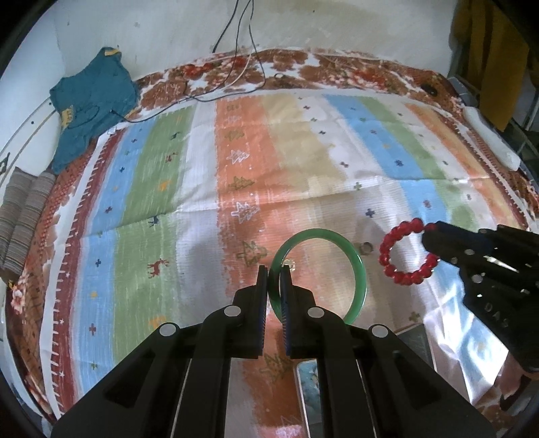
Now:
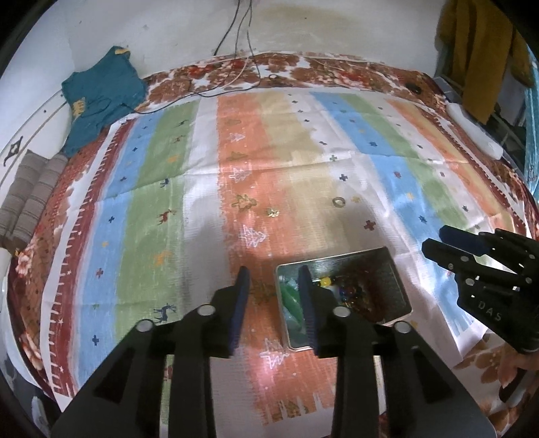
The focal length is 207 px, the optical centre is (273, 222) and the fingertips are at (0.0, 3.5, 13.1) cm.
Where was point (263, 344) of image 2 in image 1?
[279, 421]
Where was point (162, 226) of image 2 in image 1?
[154, 281]
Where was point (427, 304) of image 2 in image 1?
[449, 363]
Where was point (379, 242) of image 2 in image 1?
[409, 302]
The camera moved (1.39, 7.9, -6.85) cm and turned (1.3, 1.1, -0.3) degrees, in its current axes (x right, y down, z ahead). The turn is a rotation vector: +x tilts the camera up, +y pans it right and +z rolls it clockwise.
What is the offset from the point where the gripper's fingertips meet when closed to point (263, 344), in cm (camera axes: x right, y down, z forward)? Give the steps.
In image 1: (279, 421)
Lens distortion: too large to triangulate
Estimated depth ≈ 21.1 cm
Right of the camera ≈ -1.1 cm
Down from the camera ≈ 14.2 cm
From the fingertips = (right, down, depth) − fingertips = (-1.1, 14.2, 21.1) − (0.0, 3.5, 13.1) = (-1.1, 10.7, 8.0) cm
Between the fingers? no
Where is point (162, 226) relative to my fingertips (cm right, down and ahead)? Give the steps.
In image 1: (154, 281)
Lens distortion: too large to triangulate
Estimated depth ≈ 30.5 cm
Right of the camera ≈ -18.2 cm
Down from the camera ≈ 0.7 cm
From the fingertips = (right, down, depth) − fingertips = (-18.2, 0.7, 30.5) − (0.0, 3.5, 13.1) = (-18.2, -2.8, 17.4) cm
Between the fingers? no
